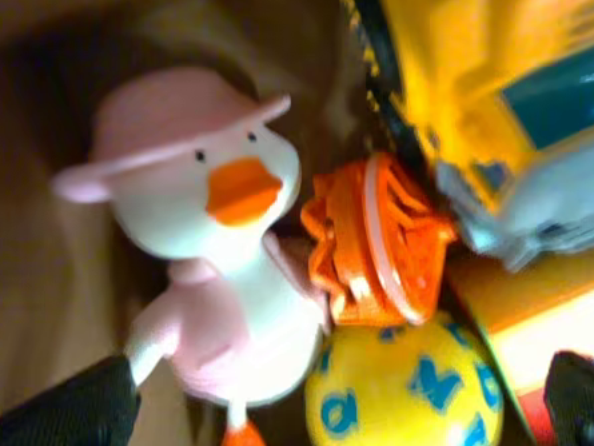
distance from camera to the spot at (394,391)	12.1 cm
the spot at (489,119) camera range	7.0 cm
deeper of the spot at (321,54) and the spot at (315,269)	the spot at (321,54)
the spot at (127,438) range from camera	9.7 cm
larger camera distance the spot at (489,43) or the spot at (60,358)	the spot at (60,358)
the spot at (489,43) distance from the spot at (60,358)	11.6 cm
